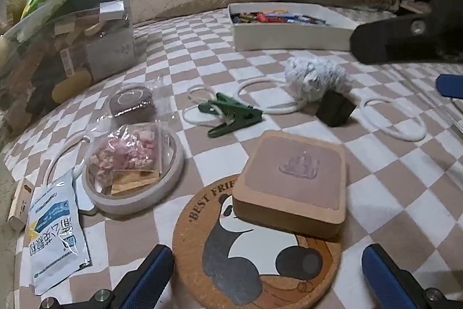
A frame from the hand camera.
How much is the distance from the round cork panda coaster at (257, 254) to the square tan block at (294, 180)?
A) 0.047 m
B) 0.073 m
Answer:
A
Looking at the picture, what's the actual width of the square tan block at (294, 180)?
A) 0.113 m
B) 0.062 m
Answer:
B
